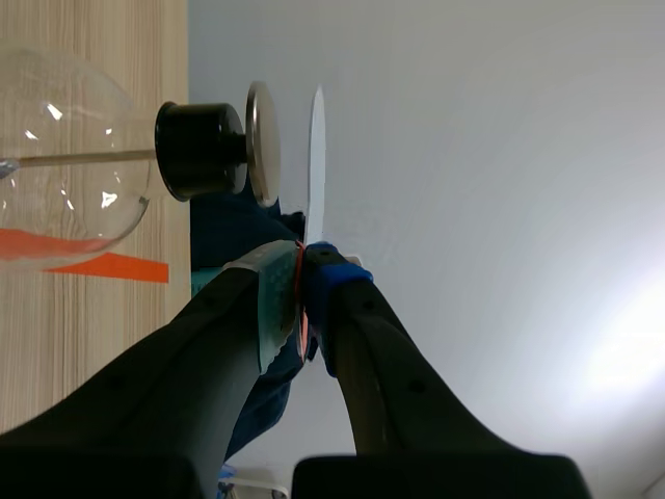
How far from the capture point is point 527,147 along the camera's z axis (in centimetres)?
97.9

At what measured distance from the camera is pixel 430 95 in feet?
2.989

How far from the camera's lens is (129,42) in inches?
14.07

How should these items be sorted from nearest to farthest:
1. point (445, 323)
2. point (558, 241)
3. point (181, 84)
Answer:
point (181, 84) < point (558, 241) < point (445, 323)

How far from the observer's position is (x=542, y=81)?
0.900 m

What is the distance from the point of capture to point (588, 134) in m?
0.966

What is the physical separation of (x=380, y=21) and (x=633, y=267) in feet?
3.329

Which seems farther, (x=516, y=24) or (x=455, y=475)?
(x=516, y=24)

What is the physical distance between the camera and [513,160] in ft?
3.278

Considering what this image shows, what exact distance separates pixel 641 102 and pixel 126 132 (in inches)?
44.66

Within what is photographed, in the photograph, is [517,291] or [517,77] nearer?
[517,77]

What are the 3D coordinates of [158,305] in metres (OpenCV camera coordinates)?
(-0.176, 0.056, 0.394)

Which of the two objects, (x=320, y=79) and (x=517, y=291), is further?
(x=517, y=291)

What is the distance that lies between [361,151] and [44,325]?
0.819 metres

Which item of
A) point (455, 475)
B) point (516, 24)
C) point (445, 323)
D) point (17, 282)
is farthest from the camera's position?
point (445, 323)

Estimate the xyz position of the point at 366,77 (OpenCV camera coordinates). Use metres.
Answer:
(0.059, -0.372, 0.889)

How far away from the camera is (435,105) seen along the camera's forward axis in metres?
0.924

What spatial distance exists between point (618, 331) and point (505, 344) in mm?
381

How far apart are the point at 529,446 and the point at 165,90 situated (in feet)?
6.800

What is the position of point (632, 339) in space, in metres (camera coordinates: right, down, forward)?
(1.018, 0.321, 1.393)

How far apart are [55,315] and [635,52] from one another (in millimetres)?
1131

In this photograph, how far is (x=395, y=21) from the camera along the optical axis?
83.3cm

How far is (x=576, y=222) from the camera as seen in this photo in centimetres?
110.2
